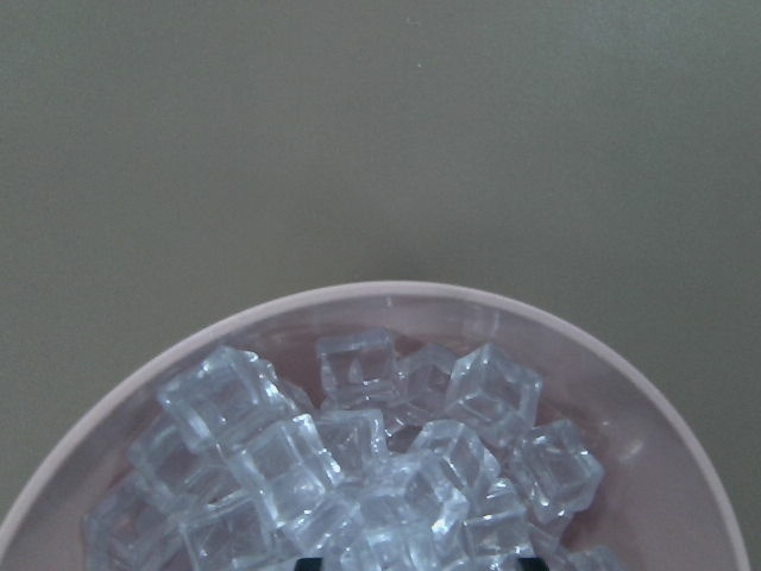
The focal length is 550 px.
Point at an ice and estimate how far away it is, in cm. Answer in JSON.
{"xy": [492, 393], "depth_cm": 17.9}
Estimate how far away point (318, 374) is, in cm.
19.1
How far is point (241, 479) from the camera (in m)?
0.16
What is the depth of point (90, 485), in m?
0.15
